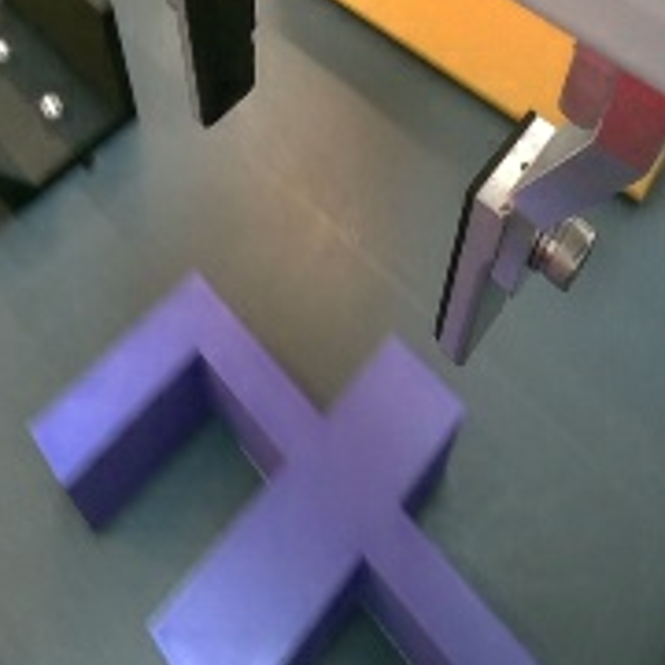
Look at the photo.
Measured from the camera, the point at 341,205 sits behind the point at 238,504 by 61 mm.
Measured from the camera, the point at 282,72 sits behind the point at 230,537 by 136 mm.
The estimated depth of the point at 9,205 from the camera is 254 mm.
The straight-line distance between the point at 94,49 and the point at 341,205 is 128 mm.
The point at 94,49 has a depth from the camera of 261 mm.
